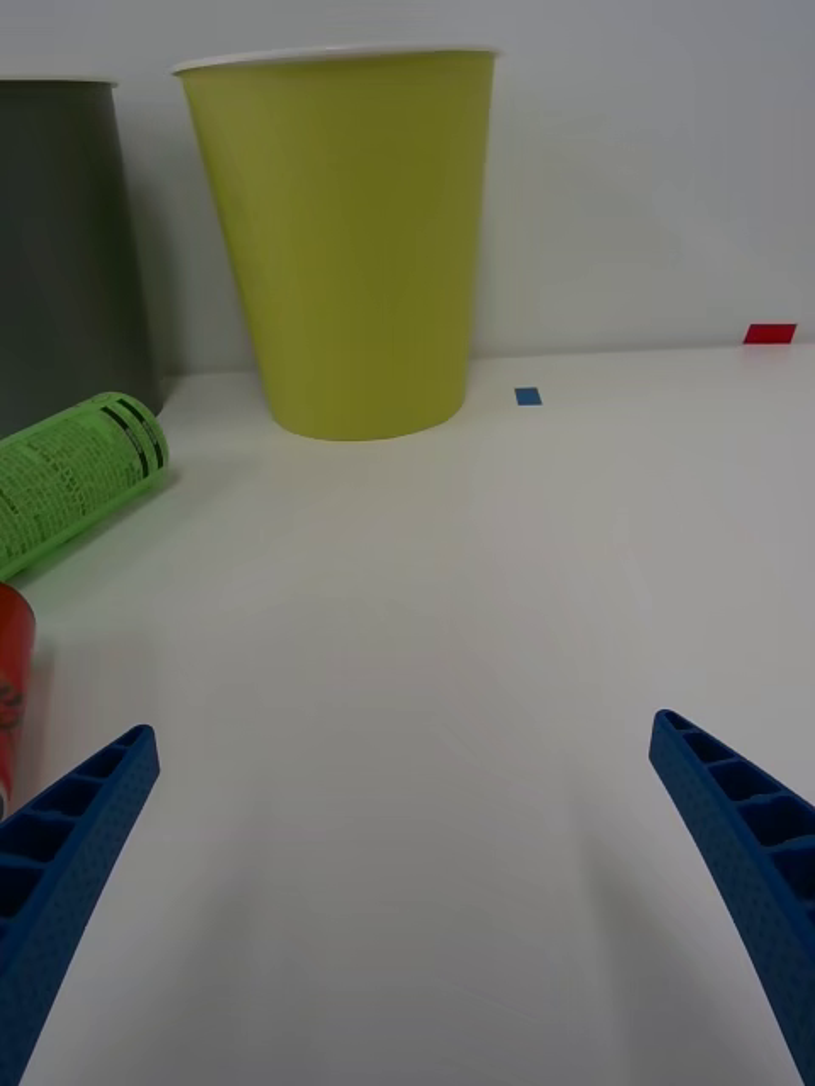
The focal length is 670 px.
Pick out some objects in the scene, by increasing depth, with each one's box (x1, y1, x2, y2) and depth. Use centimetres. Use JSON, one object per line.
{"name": "green can", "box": [0, 392, 168, 582], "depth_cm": 35.4}
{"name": "yellow bucket", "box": [175, 49, 494, 439], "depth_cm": 38.1}
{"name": "dark gray bucket", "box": [0, 80, 161, 438], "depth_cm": 45.9}

